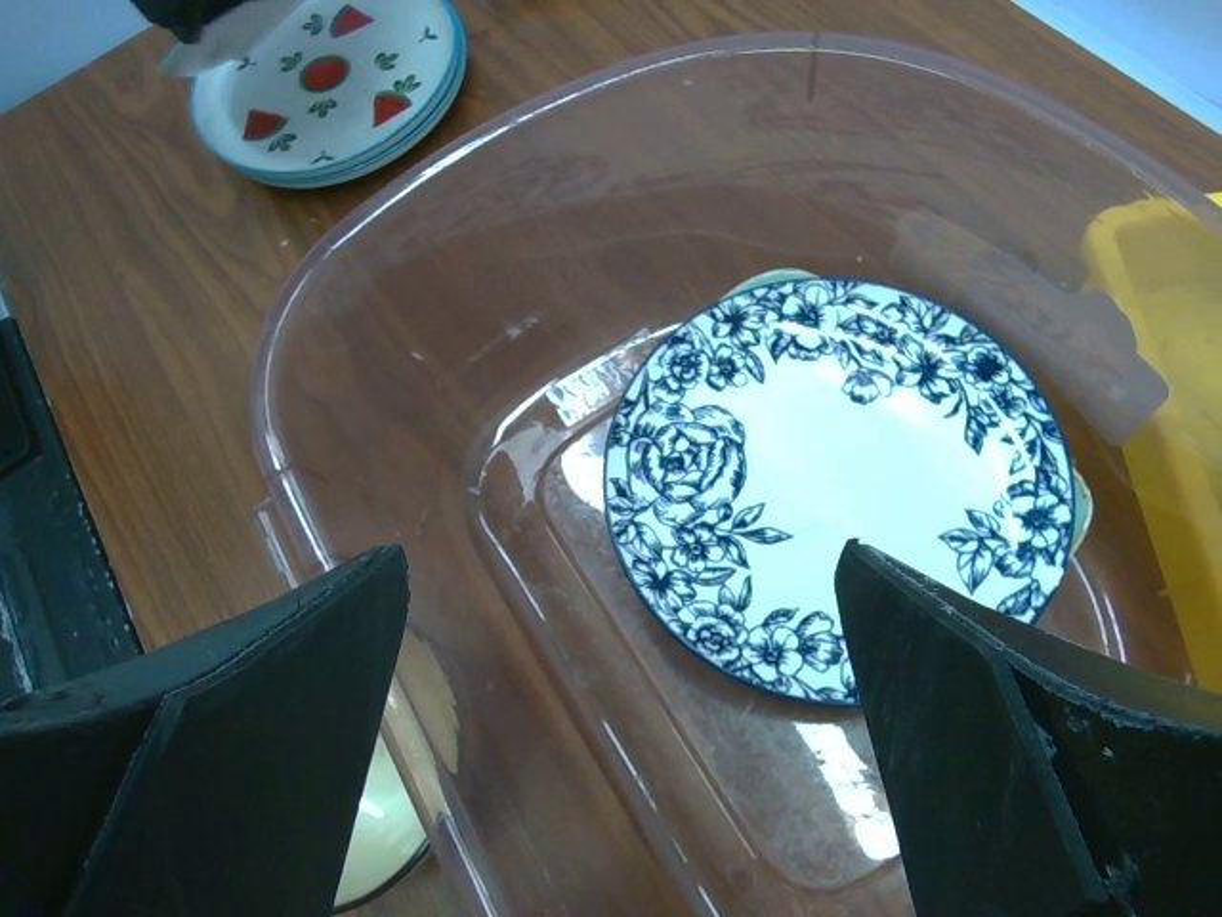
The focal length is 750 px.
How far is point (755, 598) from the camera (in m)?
0.350
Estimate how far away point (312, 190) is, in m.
0.546
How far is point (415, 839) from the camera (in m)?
0.316
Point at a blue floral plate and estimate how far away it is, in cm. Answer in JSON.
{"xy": [821, 411], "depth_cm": 38.2}
